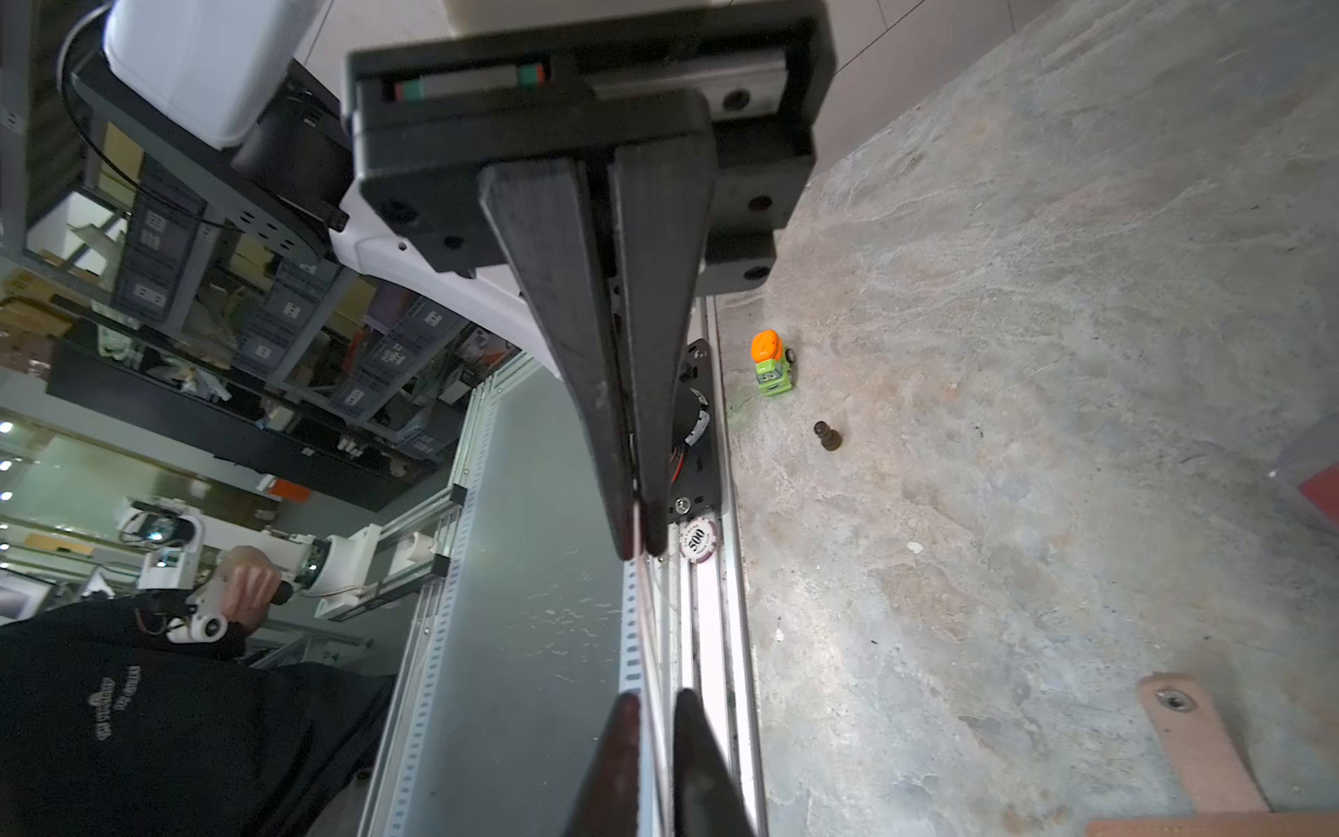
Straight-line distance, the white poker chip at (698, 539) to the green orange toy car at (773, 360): 167 millimeters.
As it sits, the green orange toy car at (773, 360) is 34 millimeters tall.
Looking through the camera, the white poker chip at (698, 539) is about 433 millimeters away.
